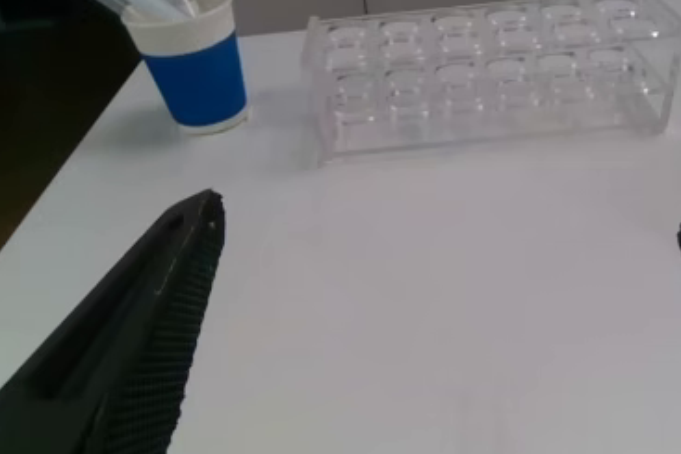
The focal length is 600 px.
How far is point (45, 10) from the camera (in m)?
3.202
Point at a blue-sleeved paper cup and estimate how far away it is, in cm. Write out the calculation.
Pixel: (190, 49)
Edge pixels: (181, 20), (216, 129)
Apparent size = sqrt((216 - 181)^2 + (129 - 20)^2) = 114 px
True size ≈ 8.5 cm
Depth = focal length * true size / apparent size = 600 * 8.5 / 114 = 44.7 cm
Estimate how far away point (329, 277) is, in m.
0.332
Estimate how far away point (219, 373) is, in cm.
28.9
